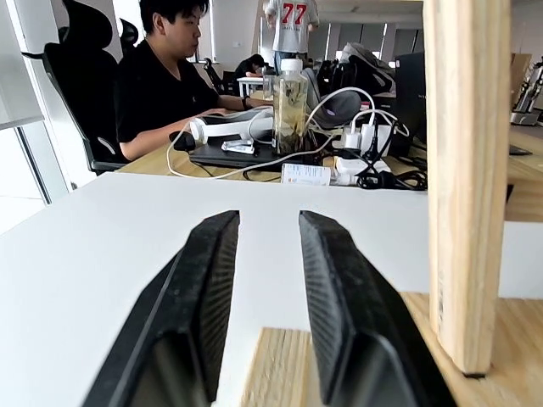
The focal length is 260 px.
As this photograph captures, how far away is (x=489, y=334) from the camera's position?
5.52 inches

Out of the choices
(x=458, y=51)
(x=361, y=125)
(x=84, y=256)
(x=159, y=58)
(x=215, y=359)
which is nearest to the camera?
(x=215, y=359)

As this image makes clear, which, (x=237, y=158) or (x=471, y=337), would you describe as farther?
(x=237, y=158)

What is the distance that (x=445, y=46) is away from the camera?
0.106m

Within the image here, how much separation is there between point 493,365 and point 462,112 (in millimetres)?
158

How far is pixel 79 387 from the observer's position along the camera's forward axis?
0.566ft

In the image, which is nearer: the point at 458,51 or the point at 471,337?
the point at 458,51

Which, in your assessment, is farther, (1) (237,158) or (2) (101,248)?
(1) (237,158)

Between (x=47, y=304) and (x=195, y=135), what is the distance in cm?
50.0

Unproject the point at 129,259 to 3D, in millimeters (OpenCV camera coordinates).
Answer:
(-159, 56, 292)

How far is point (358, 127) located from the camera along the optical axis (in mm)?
570

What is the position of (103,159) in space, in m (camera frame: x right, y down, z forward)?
(-0.668, -0.202, 1.040)

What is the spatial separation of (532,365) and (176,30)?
115.4 centimetres

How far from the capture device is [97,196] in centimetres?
43.0

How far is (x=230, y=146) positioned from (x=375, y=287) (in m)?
0.588

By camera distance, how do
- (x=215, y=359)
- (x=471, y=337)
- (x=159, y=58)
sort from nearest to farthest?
(x=215, y=359) < (x=471, y=337) < (x=159, y=58)

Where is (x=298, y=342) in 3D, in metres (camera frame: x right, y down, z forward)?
(0.020, 0.093, 0.180)

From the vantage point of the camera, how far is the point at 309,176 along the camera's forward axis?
0.476 m

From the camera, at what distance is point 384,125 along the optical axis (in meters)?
0.541

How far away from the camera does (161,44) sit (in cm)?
92.2

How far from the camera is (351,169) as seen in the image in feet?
1.649

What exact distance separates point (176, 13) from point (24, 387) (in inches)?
42.37

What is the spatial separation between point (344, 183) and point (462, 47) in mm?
378
